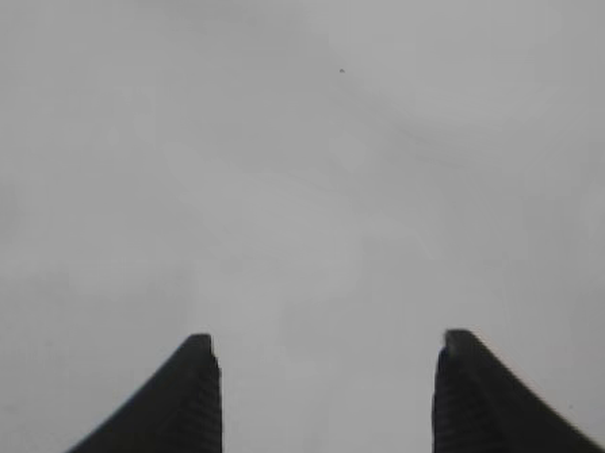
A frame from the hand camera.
1. Estimate how far from the lens the point at (482, 402) is. Measure in cm.
Around 9.1 cm
2. Estimate how far from the lens the point at (509, 195) is. Measure in cm.
Around 28.3 cm
3. Estimate how far from the lens the point at (104, 115) is. Measure in cm.
Around 25.1 cm
4. Estimate how far from the lens the point at (563, 452) is. Measure in cm.
Around 7.8 cm
5. Estimate how far from the lens the point at (213, 203) is. Measure in cm.
Around 26.5 cm
6. Estimate how far from the lens the point at (200, 233) is. Measure in cm.
Around 26.7 cm
7. how far is it the point at (200, 241) to the point at (482, 402)
Measure in cm.
Around 19.0 cm
8. dist the point at (563, 452) to the point at (213, 203), in cm?
Around 20.2 cm
